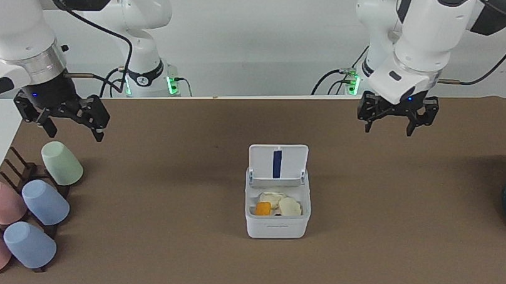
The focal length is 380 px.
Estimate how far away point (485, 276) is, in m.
0.91
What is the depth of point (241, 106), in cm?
122.3
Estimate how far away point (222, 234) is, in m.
0.96
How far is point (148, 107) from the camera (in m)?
1.21
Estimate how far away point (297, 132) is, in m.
1.17
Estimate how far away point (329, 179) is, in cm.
106.7
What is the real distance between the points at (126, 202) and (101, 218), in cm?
7.2
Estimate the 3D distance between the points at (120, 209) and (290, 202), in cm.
44.0
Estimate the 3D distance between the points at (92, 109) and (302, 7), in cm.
127.4
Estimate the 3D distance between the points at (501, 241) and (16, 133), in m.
1.37
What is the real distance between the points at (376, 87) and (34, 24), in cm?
51.2
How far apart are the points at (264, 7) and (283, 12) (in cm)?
8.8
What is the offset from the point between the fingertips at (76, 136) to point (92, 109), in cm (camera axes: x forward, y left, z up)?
-8.3, -6.9, 3.8
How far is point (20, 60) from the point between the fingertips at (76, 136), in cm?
21.7
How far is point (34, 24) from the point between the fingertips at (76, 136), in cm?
25.8
